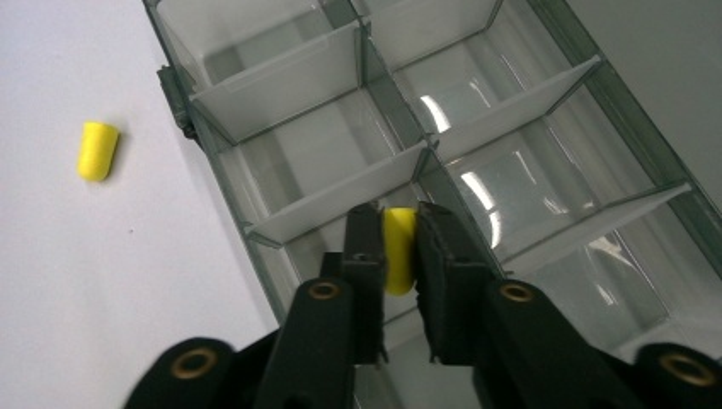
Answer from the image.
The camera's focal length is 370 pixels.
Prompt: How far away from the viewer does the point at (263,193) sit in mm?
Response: ~157 mm.

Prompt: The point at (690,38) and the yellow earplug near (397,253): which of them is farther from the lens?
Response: The point at (690,38).

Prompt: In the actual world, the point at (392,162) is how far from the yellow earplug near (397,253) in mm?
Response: ~36 mm.

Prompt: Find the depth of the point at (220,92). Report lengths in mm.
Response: ~123 mm.

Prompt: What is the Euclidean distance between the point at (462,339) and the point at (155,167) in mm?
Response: ~147 mm.

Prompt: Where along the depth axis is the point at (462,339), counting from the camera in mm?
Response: ~73 mm.

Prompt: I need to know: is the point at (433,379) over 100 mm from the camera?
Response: Yes.

